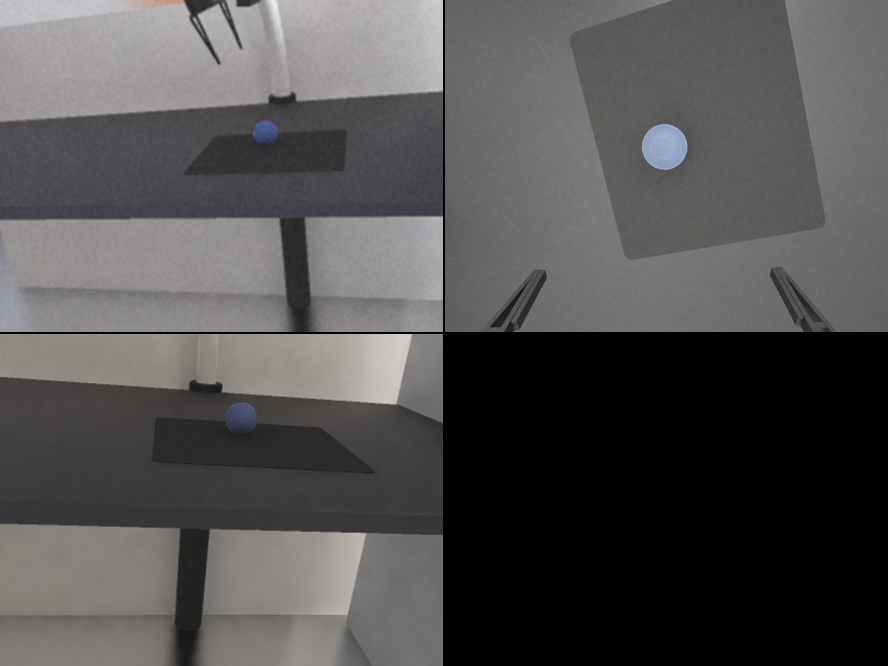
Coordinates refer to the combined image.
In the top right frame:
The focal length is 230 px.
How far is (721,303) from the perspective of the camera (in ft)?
1.088

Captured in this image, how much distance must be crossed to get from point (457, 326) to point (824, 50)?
2.295 feet

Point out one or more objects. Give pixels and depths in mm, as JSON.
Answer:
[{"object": "ball", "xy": [664, 146], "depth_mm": 260}]

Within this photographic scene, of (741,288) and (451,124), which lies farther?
(451,124)

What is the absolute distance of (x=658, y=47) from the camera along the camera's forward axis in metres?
0.304

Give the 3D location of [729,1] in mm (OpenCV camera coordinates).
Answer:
(79, -206, 288)

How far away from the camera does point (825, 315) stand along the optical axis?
0.316 metres

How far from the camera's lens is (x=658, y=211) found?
0.327 metres

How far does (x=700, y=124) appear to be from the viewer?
0.308 m

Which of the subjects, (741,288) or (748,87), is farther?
(741,288)

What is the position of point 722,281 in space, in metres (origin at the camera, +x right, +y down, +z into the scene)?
(0.080, 0.166, 0.328)

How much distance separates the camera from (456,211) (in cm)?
36.8

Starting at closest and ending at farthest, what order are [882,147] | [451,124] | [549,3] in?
1. [882,147]
2. [549,3]
3. [451,124]

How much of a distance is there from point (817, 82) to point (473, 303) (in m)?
0.616

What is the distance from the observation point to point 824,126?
11.48 inches

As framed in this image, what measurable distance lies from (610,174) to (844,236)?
32.6 cm

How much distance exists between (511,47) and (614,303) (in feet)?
1.335

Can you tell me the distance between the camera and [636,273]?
1.123ft
